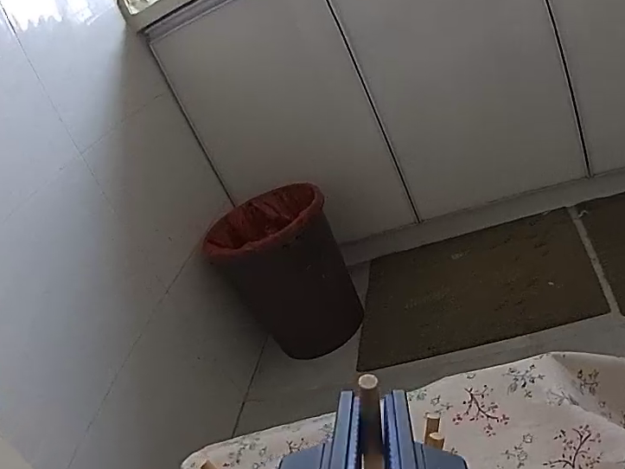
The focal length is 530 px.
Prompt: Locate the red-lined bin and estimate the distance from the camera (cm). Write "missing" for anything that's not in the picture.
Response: (288,270), 98.3 centimeters

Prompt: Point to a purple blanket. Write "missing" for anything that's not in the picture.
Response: missing

